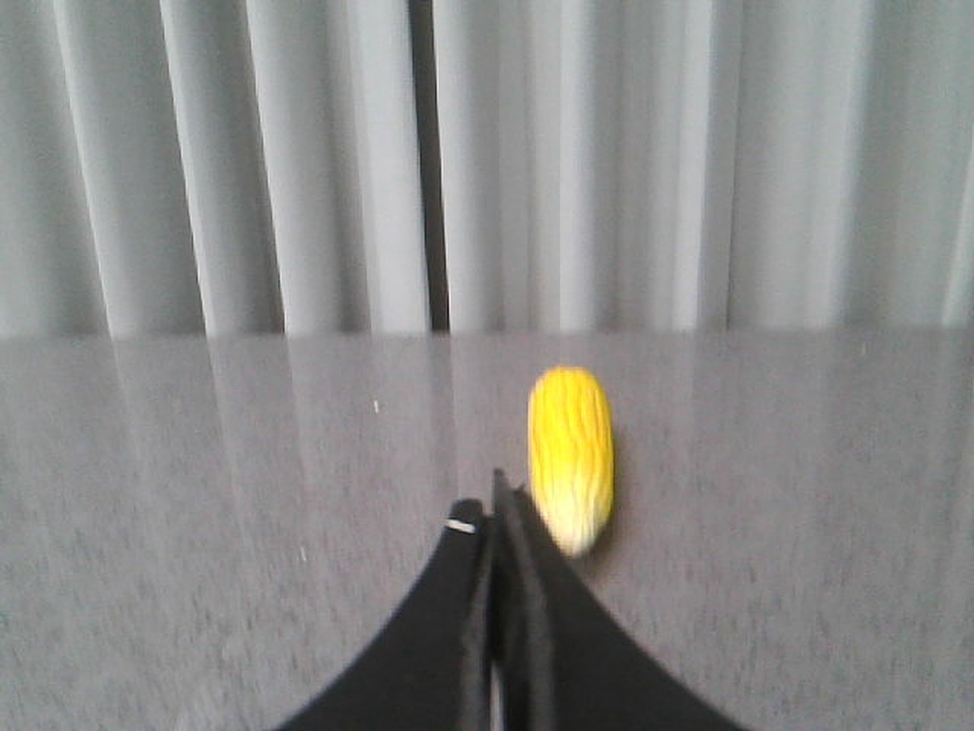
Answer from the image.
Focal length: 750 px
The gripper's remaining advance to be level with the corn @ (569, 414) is 29.6 cm.
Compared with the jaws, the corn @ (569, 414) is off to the right.
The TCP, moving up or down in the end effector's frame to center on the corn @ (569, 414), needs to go 11.8 cm down.
